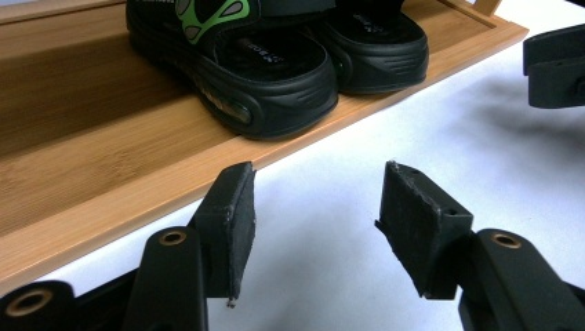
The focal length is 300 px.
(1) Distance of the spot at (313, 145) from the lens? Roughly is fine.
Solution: Approx. 18cm.
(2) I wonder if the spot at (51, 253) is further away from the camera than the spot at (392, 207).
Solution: Yes.
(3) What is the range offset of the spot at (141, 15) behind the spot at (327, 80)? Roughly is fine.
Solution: Approx. 3cm.
